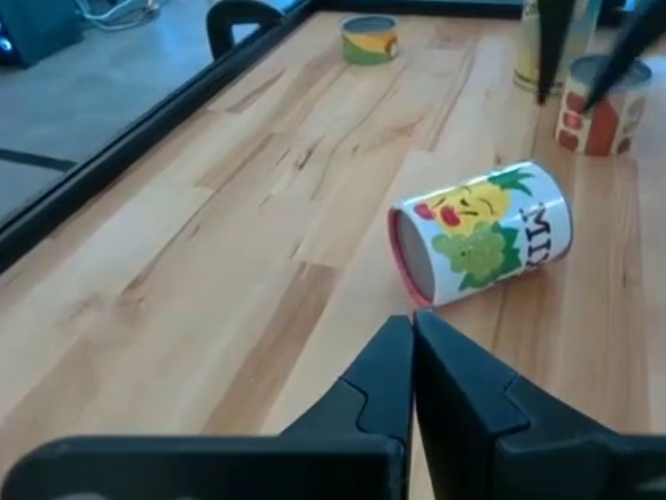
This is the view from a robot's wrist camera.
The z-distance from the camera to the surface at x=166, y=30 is 129.3 inches.
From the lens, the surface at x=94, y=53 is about 122.9 inches away.
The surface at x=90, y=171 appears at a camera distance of 16.6 inches.
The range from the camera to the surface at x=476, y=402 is 2.6 inches.
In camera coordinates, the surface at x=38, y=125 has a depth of 97.3 inches.
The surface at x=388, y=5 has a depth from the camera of 26.5 inches.
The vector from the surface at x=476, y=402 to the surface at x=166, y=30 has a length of 144.6 inches.
